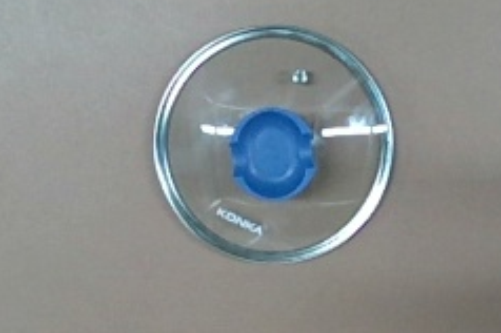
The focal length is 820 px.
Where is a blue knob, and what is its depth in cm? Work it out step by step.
Location: (270, 142)
Edge pixels: (267, 108), (278, 200)
Apparent size = √((278 − 267)² + (200 − 108)²) = 93 px
Physical size ≈ 6.2 cm
Depth = focal length × physical size ÷ apparent size = 820 × 6.2 ÷ 93 = 54.7 cm
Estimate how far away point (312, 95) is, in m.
0.591
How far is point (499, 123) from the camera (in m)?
0.599
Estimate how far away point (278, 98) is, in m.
0.591
